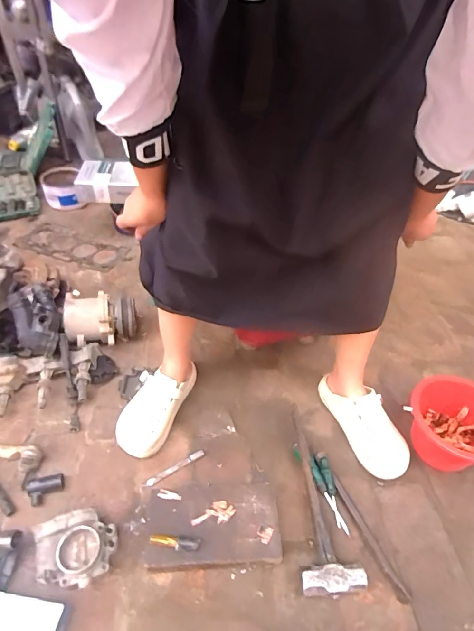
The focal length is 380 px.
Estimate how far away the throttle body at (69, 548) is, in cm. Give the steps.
Edge pixels: (34, 541), (117, 541)
True size ≈ 13.9 cm
Apparent size = 117 − 34 = 83 px
Depth = focal length × true size ÷ apparent size = 380 × 13.9 ÷ 83 = 63.6 cm
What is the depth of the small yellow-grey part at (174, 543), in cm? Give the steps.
Edge pixels: (149, 541), (200, 544)
True size ≈ 8.2 cm
Apparent size = √((200 − 149)² + (544 − 541)²) = 51 px
Depth = focal length × true size ÷ apparent size = 380 × 8.2 ÷ 51 = 61.1 cm
